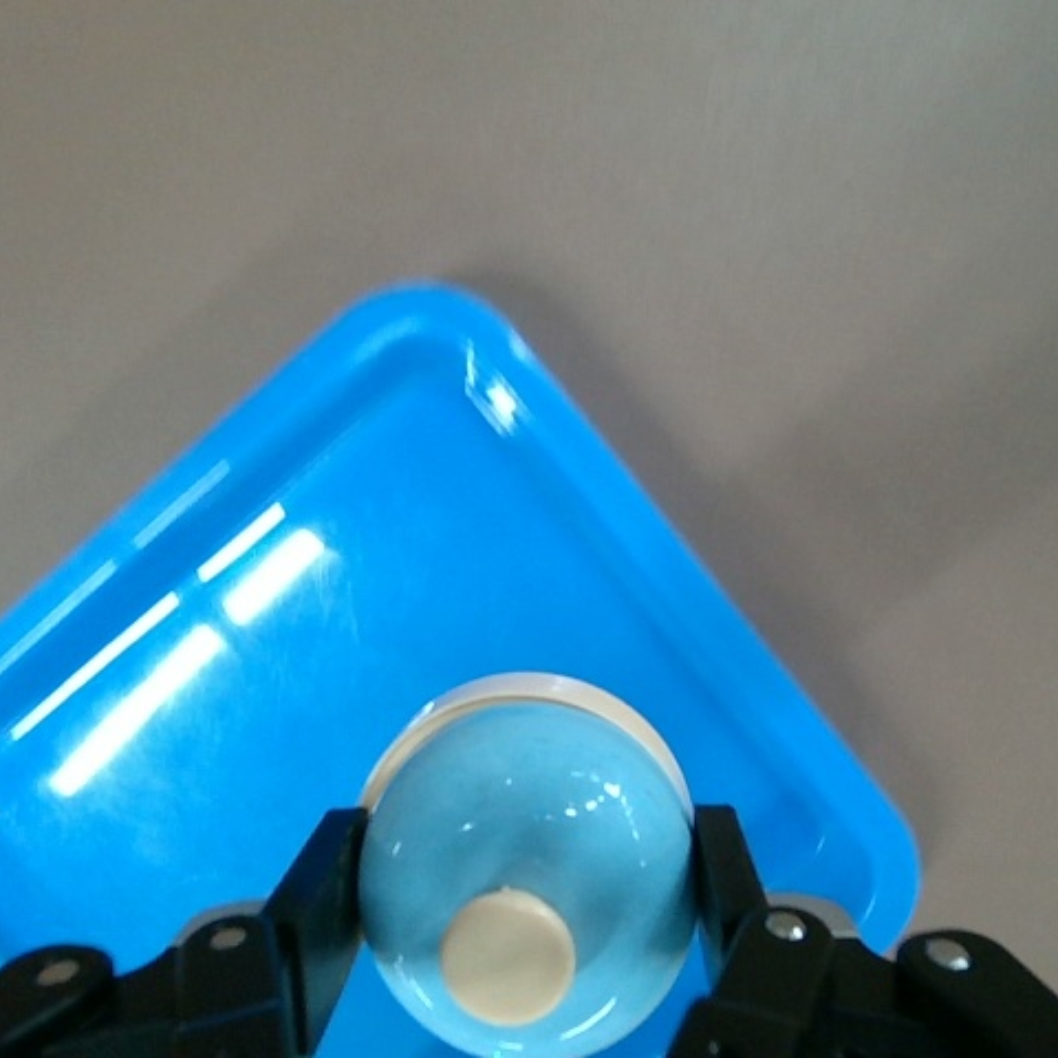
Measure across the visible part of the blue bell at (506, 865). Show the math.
Real size ≈ 5.4 cm
Opposite edges: (360, 865), (691, 865)
Size in the image = 691 - 360 = 331 px
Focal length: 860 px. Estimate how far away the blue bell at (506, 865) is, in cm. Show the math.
Distance from the camera = focal length * real size / size in the image = 860 * 5.4 / 331 = 14.0 cm
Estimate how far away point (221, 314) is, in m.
0.285
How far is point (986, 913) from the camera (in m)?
0.302
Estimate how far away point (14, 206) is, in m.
0.284
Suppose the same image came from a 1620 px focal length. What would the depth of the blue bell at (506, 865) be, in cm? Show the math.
Distance from the camera = focal length * real size / size in the image = 1620 * 5.4 / 331 = 26.4 cm
